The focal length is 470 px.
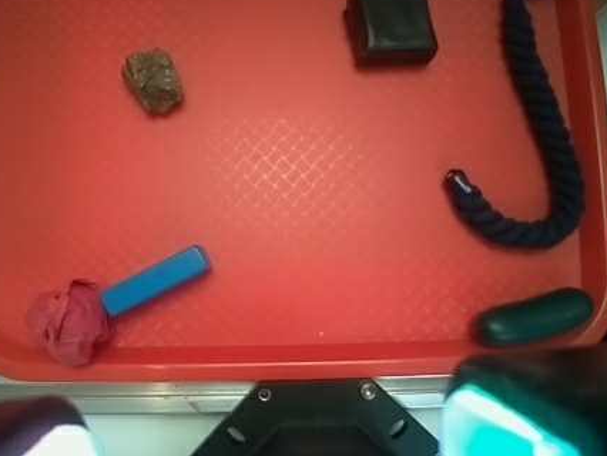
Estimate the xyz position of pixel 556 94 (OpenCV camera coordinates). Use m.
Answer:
(0.168, -0.089, 0.317)

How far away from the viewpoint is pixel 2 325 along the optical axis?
0.271 metres

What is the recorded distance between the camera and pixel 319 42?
30.9cm

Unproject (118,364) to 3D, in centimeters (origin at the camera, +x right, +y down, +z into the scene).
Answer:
(-10.7, 7.9, 26.2)

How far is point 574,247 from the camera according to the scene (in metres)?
0.304

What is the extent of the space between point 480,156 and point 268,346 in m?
0.181

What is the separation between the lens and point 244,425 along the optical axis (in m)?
0.270

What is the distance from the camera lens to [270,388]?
10.77 inches

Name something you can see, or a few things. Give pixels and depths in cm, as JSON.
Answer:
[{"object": "dark teal capsule", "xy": [536, 317], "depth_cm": 28.2}, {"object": "red cloth wad", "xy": [67, 319], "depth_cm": 25.2}, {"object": "blue bar", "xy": [156, 282], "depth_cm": 26.5}, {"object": "red tray", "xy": [272, 183], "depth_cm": 29.5}, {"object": "rock", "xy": [153, 80], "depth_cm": 28.4}, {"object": "black block", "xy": [389, 24], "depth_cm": 29.2}]

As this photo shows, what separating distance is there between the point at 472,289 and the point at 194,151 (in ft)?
0.636

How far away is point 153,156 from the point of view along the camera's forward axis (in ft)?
0.957

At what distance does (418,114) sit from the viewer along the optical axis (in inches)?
12.12

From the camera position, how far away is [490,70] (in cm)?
31.6

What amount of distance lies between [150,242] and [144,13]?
0.150m

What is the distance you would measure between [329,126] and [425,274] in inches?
4.35
